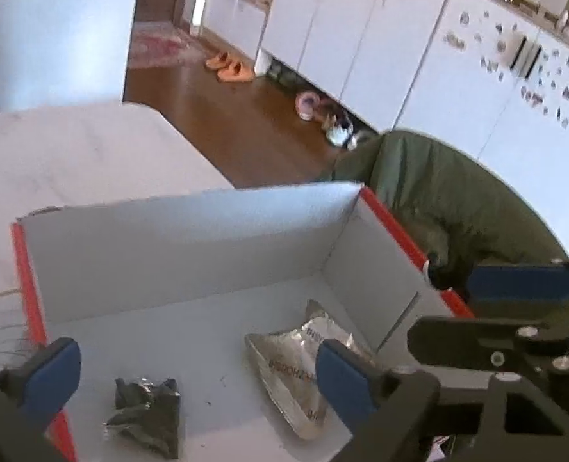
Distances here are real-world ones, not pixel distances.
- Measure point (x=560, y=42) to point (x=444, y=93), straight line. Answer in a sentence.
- The segment joining point (x=560, y=42) and point (x=444, y=93) has a length of 2 feet.
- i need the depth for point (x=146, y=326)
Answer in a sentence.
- The camera is separated from point (x=146, y=326) by 1 foot.
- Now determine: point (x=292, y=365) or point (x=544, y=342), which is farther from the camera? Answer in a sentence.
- Comparing point (x=544, y=342) and point (x=292, y=365), the more distant object is point (x=292, y=365).
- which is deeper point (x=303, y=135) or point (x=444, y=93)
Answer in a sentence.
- Of point (x=303, y=135) and point (x=444, y=93), the more remote from the camera is point (x=303, y=135).
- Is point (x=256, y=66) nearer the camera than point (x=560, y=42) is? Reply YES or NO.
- NO
